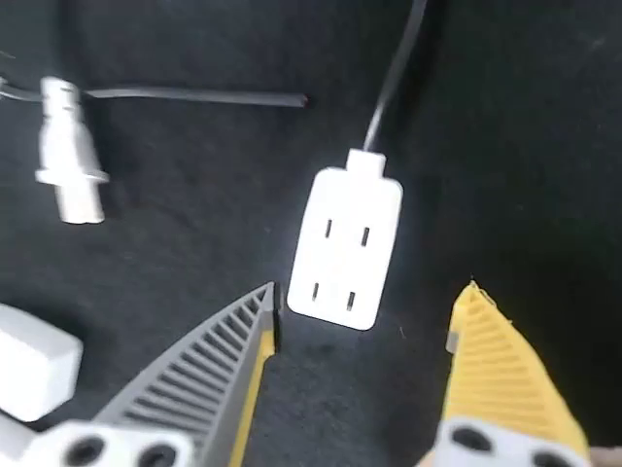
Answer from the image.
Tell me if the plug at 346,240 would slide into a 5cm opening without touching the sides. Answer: Yes
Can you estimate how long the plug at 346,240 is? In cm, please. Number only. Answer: 5.5
